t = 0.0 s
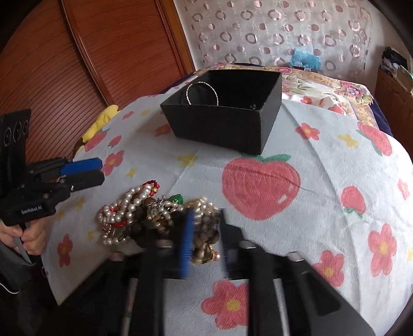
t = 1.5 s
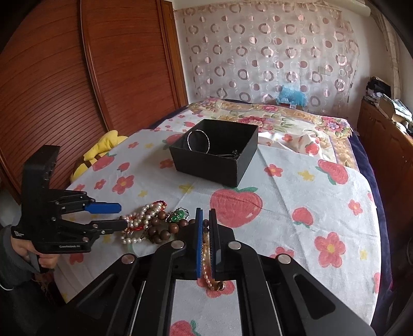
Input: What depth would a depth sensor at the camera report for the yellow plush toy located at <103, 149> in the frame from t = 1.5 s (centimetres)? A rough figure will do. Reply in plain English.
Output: Estimated at 60 centimetres.
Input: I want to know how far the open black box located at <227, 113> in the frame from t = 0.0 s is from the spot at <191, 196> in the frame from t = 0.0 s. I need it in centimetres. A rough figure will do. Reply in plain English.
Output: I'd say 9 centimetres.
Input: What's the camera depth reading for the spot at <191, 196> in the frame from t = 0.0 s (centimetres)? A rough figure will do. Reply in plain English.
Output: Its depth is about 16 centimetres.
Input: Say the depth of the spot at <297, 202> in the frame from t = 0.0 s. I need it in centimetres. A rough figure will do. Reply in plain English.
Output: It's about 12 centimetres away.
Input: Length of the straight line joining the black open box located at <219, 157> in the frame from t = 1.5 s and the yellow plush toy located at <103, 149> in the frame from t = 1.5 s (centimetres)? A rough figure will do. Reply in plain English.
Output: Roughly 61 centimetres.
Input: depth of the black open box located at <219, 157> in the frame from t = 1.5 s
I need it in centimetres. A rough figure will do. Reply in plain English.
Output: The depth is 23 centimetres.
